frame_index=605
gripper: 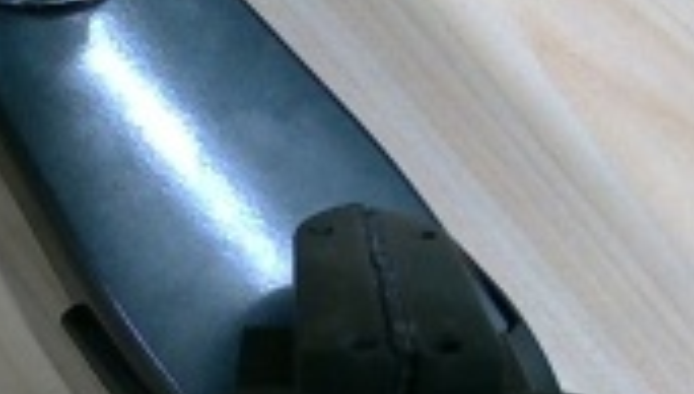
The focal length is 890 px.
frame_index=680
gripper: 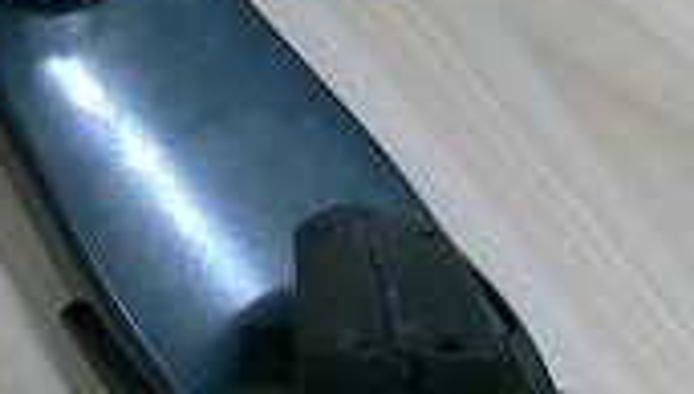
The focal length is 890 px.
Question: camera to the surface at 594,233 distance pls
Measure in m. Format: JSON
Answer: {"result_m": 0.154}

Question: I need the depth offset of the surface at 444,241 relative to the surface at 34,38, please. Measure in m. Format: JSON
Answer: {"result_m": -0.023}

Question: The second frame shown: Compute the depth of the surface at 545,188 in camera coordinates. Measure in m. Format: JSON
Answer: {"result_m": 0.154}

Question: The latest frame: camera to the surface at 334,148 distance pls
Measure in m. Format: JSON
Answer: {"result_m": 0.126}

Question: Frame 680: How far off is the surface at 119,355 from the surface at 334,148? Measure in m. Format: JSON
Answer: {"result_m": 0.041}

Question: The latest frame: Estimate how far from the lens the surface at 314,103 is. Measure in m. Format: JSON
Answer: {"result_m": 0.128}

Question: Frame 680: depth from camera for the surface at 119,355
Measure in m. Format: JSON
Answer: {"result_m": 0.112}

